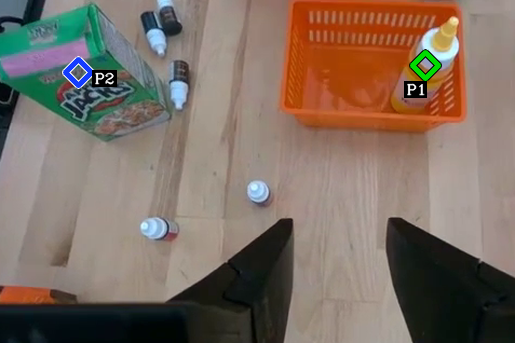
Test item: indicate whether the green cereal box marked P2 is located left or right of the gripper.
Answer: left
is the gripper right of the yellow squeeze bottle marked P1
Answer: no
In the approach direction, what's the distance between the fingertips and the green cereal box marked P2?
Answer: 16.0 cm
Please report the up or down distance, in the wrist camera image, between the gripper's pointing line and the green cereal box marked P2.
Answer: up by 3.6 cm
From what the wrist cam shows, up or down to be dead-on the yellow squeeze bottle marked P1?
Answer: up
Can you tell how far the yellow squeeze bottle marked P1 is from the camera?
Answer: 25.9 cm
